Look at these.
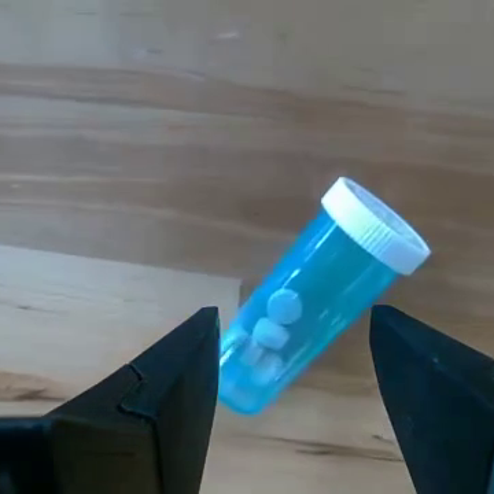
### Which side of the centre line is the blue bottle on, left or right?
right

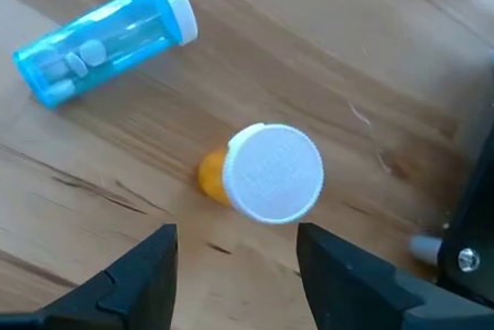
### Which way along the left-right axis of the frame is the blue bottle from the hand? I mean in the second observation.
left

